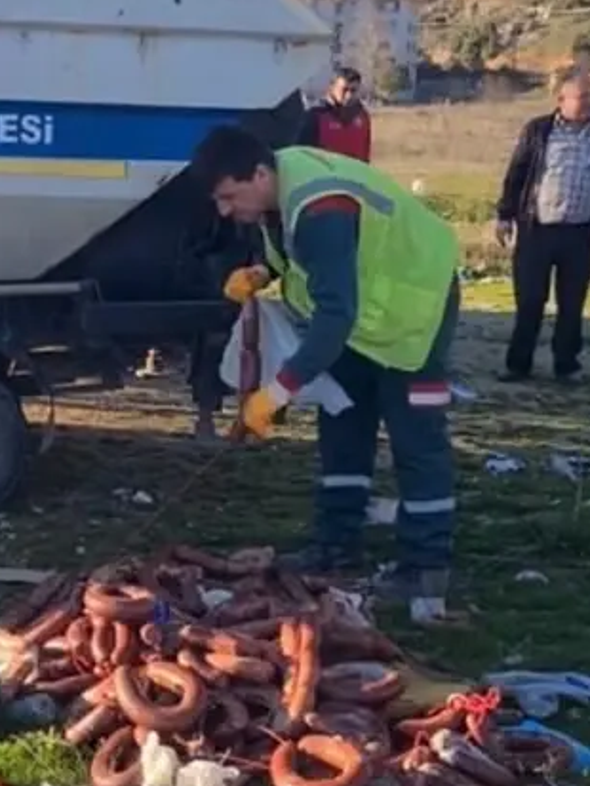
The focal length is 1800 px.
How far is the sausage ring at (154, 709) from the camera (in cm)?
439.5
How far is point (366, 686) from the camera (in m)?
4.527
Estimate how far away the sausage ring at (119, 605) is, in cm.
479.9
